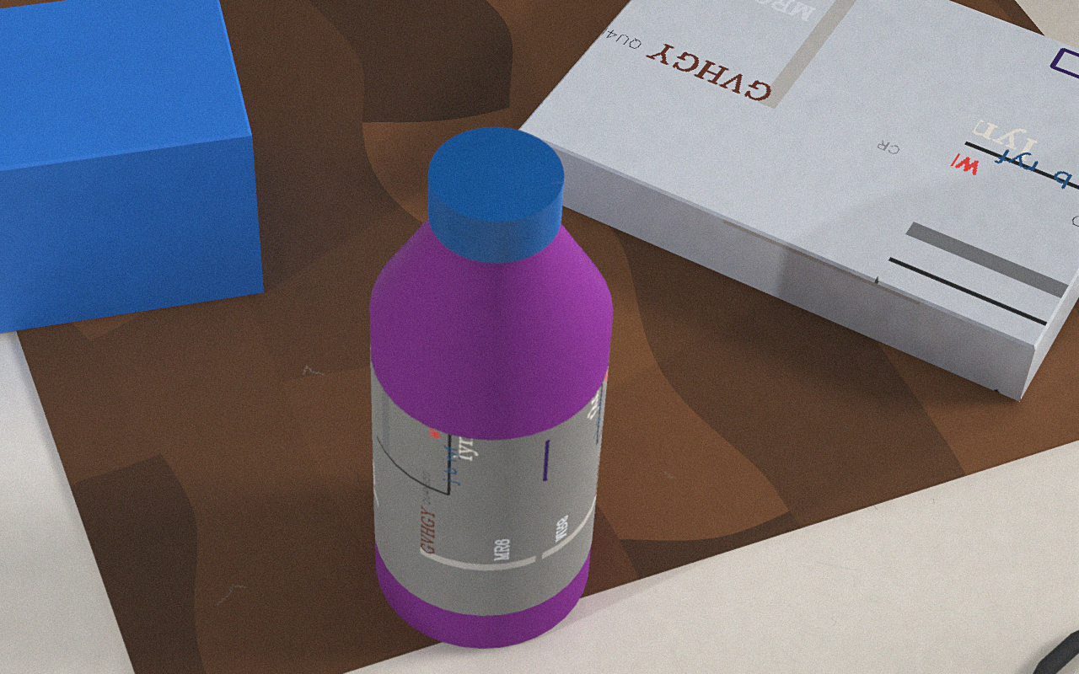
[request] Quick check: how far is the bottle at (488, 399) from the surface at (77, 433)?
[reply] About 6.5 in
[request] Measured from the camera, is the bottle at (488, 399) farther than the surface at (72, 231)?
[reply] No
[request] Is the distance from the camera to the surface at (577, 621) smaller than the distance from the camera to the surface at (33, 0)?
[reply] Yes
